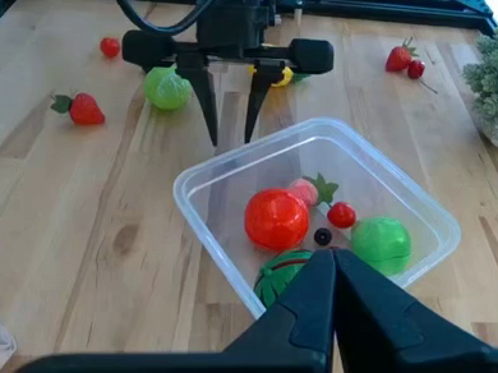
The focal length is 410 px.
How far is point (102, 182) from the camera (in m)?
0.393
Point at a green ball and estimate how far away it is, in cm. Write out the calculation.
Location: (382, 243)
Edge pixels: (351, 247), (410, 247)
Apparent size = 410 - 351 = 59 px
Physical size ≈ 4.4 cm
Depth = focal length · physical size / apparent size = 410 · 4.4 / 59 = 30.6 cm
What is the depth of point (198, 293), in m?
0.331
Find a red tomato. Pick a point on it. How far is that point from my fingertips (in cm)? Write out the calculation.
Where the fingertips would meet: pixel (337, 264), depth ≈ 10.9 cm
Red tomato: pixel (277, 213), depth ≈ 33.0 cm
Ahead = object depth - fingertip depth = 33.0 - 10.9 = 22.1 cm
Right of the fingertips ≈ -2.7 cm
Down from the fingertips ≈ -0.3 cm
Total distance = √(ahead² + right² + down²) = √(22.1² + (-2.7)² + (-0.3)²) = 22.3 cm
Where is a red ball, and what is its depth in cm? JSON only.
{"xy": [109, 45], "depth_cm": 52.2}
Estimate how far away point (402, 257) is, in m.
0.309
